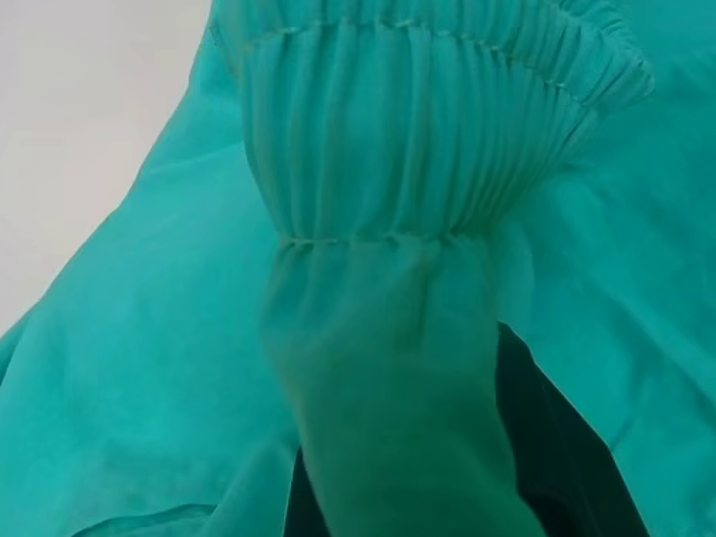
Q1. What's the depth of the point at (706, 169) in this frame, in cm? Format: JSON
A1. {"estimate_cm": 11.0}

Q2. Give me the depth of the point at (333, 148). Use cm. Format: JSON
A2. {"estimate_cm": 6.6}

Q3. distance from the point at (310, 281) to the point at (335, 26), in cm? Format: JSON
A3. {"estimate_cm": 2.9}

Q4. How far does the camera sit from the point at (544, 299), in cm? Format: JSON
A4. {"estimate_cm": 11.0}

